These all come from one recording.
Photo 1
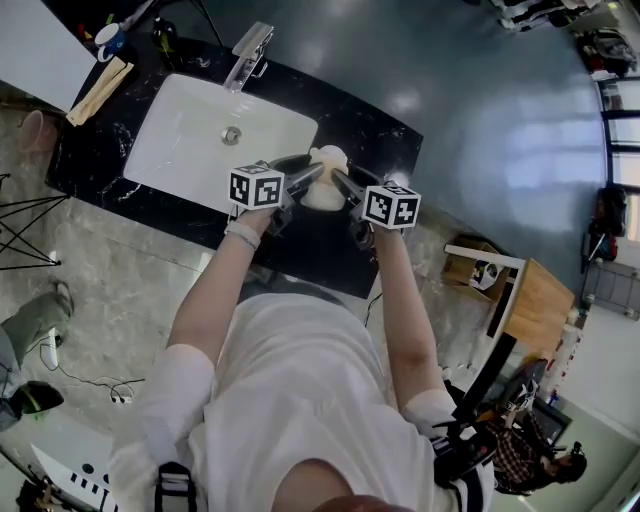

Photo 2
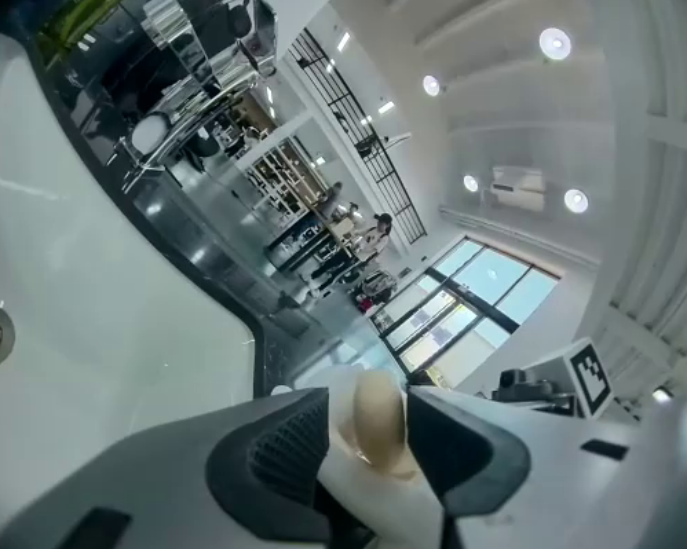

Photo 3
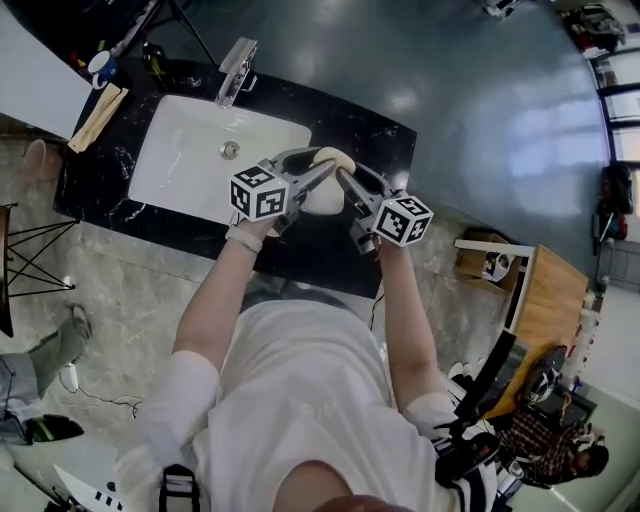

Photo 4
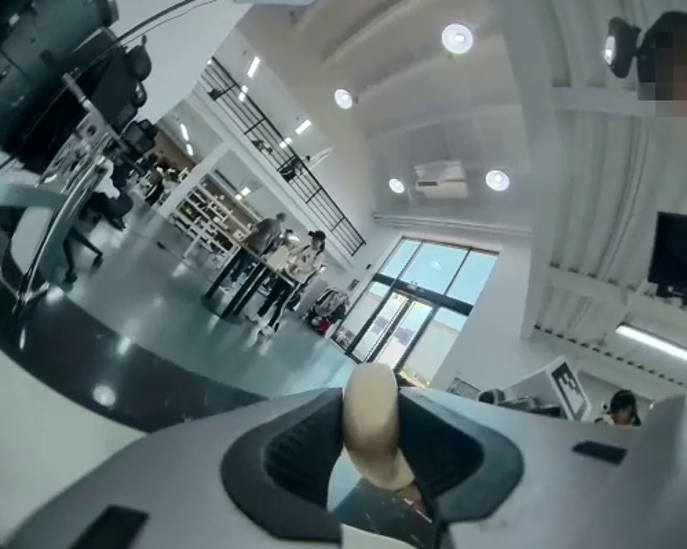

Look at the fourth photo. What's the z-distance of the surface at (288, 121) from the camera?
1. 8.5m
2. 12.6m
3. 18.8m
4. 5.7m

4. 5.7m

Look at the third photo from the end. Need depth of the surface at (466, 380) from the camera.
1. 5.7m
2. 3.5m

2. 3.5m

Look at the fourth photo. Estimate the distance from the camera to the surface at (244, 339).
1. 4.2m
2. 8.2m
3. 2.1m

3. 2.1m

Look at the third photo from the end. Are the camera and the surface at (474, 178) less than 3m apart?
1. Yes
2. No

2. No

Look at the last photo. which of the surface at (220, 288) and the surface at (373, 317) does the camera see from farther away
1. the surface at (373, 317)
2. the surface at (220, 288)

1. the surface at (373, 317)

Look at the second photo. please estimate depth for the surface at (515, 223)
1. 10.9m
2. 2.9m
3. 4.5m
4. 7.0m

3. 4.5m

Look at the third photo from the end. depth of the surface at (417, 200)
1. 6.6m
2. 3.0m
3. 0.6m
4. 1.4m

1. 6.6m

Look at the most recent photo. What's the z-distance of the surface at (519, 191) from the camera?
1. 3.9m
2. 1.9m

1. 3.9m

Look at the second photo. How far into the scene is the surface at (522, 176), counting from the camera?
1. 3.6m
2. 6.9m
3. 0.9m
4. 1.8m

1. 3.6m

